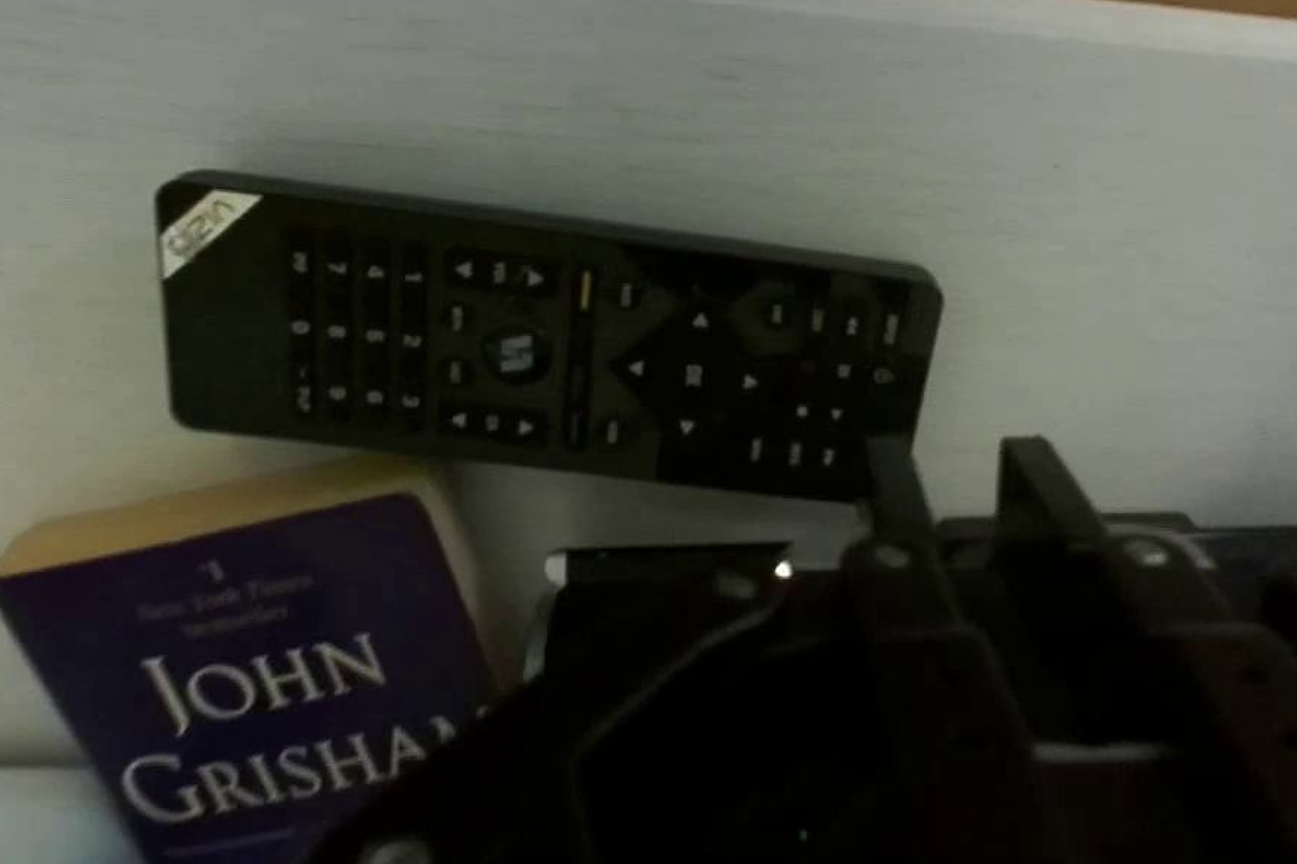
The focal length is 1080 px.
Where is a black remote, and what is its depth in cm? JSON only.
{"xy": [388, 322], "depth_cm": 22.5}
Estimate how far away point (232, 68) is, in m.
0.230
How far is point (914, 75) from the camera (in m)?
0.236
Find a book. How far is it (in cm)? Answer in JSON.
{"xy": [245, 617], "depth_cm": 24.7}
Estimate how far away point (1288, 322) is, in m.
0.262
